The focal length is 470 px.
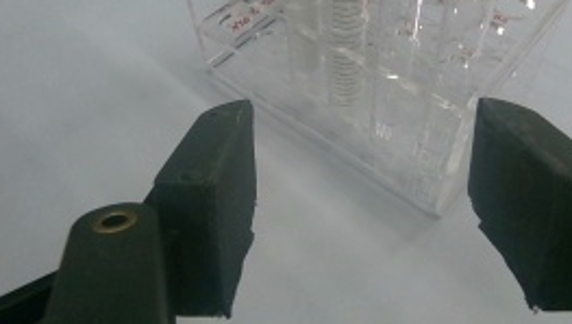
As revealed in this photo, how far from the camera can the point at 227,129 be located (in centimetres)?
9.3

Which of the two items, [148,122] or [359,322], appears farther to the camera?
[148,122]

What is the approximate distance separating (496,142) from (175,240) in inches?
2.48

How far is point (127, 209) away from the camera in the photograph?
7.7 cm

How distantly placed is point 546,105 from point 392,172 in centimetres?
9.8

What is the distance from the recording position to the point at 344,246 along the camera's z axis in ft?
0.670

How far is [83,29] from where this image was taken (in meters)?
0.302

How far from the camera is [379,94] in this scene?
7.51 inches

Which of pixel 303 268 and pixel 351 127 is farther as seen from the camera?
pixel 351 127

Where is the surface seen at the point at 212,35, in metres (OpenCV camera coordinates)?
(-0.038, -0.065, 0.246)

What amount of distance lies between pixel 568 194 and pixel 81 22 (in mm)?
306

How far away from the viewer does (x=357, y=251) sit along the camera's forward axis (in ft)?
0.664

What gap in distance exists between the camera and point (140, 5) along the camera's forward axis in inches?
12.35

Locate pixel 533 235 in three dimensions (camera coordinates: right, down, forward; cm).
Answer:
(4.3, 1.3, 8.0)

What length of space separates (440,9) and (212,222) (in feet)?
0.482

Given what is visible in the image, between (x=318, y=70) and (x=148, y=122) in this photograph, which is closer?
(x=318, y=70)

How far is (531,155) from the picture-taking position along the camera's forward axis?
0.079m
